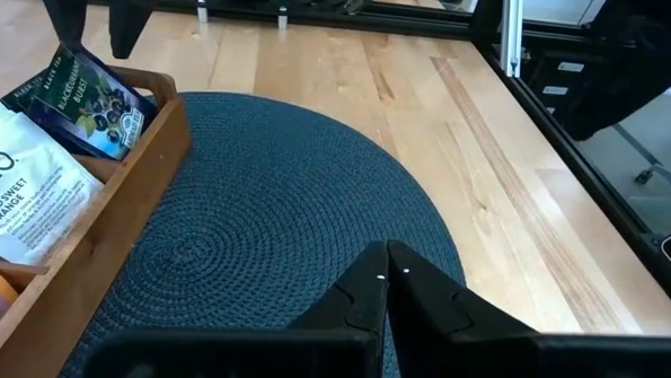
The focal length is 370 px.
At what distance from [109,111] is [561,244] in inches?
14.12

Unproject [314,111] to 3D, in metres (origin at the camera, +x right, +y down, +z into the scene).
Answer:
(-0.022, -0.079, 0.375)

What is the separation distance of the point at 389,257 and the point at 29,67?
44.1 cm

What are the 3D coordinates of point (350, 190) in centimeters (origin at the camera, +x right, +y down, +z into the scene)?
(1.2, 0.1, 30.4)

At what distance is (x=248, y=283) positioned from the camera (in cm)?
23.5

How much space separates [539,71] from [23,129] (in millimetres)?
672

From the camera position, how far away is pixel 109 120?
251 millimetres

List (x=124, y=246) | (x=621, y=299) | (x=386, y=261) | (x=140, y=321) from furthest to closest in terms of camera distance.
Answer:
(x=621, y=299), (x=124, y=246), (x=140, y=321), (x=386, y=261)

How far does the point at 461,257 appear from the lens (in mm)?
272

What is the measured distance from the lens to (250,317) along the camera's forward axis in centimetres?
22.0

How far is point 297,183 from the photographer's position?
302mm

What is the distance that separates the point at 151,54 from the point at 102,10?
0.439 feet

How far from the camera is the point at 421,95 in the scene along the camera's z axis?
1.425ft

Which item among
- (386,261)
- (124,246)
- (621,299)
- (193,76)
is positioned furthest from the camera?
(193,76)

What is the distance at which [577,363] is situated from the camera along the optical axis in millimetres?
34

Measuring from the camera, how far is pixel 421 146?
0.364 m

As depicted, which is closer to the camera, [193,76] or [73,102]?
[73,102]

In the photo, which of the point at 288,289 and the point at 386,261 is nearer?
the point at 386,261

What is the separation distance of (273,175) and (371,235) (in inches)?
3.77

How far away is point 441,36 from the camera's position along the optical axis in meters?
0.567

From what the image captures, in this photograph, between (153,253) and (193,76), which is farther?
(193,76)

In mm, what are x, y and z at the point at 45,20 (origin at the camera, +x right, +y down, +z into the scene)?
(-342, -198, 438)

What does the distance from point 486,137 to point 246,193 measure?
26.3cm
